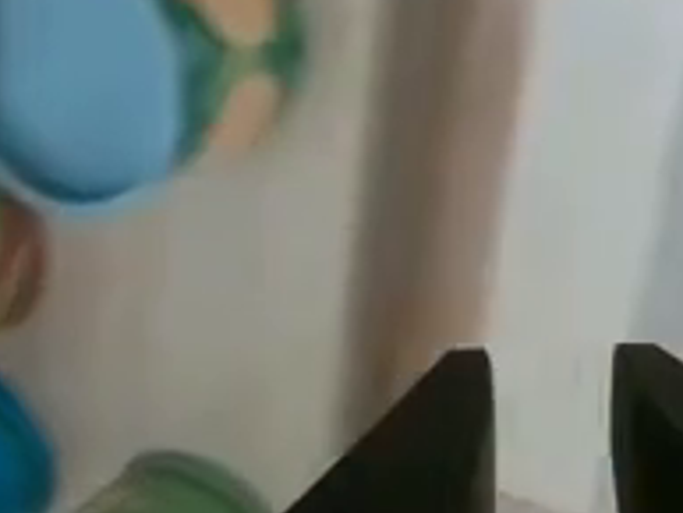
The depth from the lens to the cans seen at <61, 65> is 10 in.
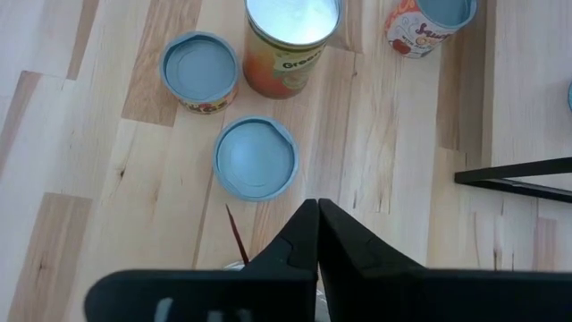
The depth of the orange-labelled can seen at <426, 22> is 11 in.
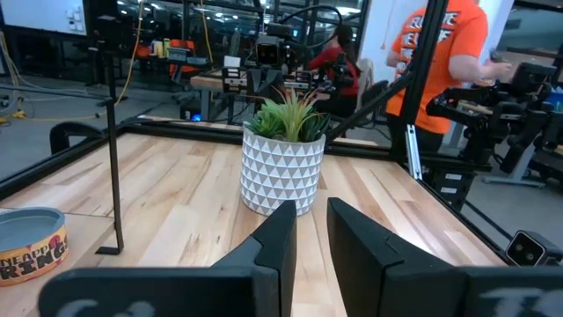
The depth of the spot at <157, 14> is 132 in.
